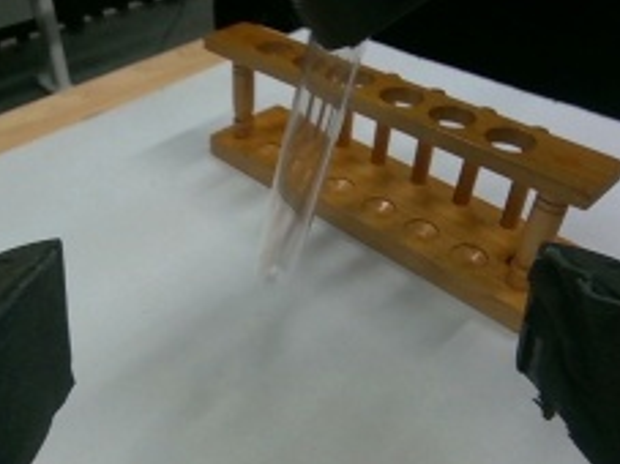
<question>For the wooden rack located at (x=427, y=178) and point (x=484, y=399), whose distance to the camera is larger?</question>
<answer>the wooden rack located at (x=427, y=178)</answer>
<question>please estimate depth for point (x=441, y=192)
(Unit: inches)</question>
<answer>14.6 inches</answer>
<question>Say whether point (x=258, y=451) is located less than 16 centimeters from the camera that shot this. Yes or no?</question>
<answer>no</answer>
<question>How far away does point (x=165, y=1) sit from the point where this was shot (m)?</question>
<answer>2.520 meters</answer>
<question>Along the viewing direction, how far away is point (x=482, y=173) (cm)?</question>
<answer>41.3 centimeters</answer>
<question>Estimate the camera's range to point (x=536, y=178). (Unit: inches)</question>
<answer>10.3 inches</answer>
